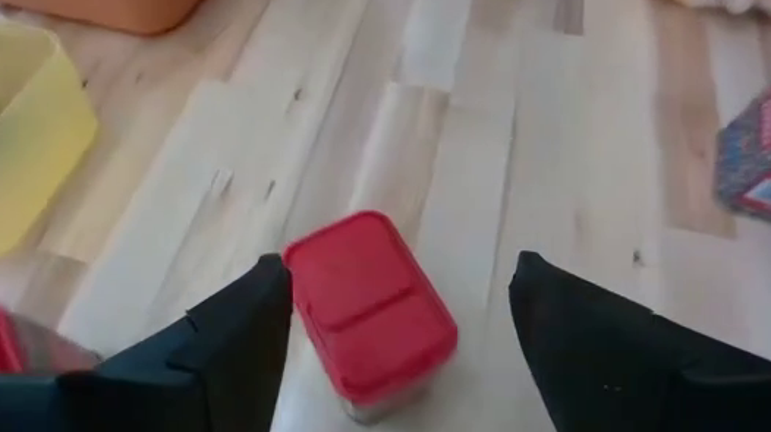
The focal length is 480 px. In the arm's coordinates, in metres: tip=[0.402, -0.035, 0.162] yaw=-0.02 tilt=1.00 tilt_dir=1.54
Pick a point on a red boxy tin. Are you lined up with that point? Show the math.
Red boxy tin: pixel (378, 324)
Spot straight below the gripper: (386, 369)
Error right in the picture: about -0.002 m
Error up in the picture: about 0.015 m
Picture right, in the arm's axes = (cos(yaw), sin(yaw)) = (cos(-0.02), sin(-0.02)) = (1.000, -0.020)
Picture up, in the arm's axes = (-sin(yaw), cos(yaw)) = (0.020, 1.000)
Move = error right * picture right + error up * picture up = -0.002 * (1.000, -0.020) + 0.015 * (0.020, 1.000) = (-0.002, 0.015) m
New position = tip + move = (0.402, -0.035) + (-0.002, 0.015) = (0.400, -0.020) m
Length of the move = sqrt((-0.002)^2 + 0.015^2) = 0.015 m
Lined up (within 0.02 m)? 0.015 < 0.02, so yes
